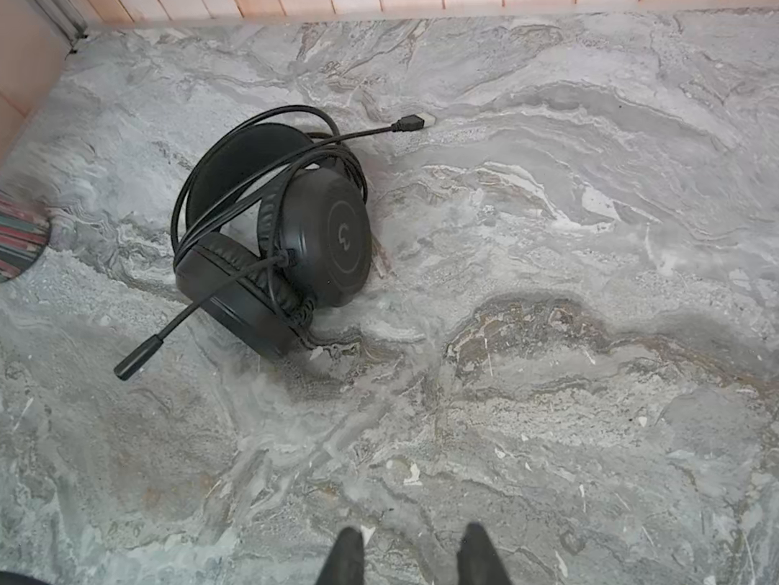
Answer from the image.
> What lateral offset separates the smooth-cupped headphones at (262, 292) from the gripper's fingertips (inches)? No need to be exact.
left: 4 in
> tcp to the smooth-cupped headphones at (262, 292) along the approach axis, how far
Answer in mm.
around 220 mm
